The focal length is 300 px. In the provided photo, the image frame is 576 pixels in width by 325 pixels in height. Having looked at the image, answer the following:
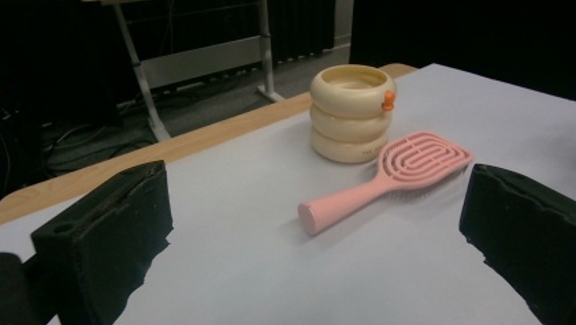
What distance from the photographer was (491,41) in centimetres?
87.5

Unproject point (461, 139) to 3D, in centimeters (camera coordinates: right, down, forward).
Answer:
(24.3, -3.2, 41.3)

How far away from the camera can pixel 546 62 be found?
2.518 feet

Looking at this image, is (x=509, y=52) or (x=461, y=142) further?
(x=509, y=52)

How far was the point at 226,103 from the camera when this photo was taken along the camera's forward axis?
1.962 m

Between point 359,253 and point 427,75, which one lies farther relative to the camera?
point 427,75

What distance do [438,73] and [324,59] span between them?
6.922ft

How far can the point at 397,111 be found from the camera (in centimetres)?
48.5

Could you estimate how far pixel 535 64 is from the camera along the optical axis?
78.8cm

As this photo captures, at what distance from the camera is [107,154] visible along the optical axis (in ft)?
5.111

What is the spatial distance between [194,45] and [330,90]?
68.88 inches

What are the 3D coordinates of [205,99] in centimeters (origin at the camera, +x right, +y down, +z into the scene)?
(-55.9, -43.4, 202.5)

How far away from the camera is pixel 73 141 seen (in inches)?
66.21

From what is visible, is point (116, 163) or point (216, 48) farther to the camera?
point (216, 48)

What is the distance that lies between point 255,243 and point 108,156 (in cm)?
156.1

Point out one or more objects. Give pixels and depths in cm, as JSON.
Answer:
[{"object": "cream ribbed cup", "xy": [352, 112], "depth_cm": 33.1}, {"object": "pink hairbrush", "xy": [386, 176], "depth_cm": 31.7}]

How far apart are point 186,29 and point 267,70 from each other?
532 millimetres

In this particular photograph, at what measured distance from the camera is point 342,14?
2.629m
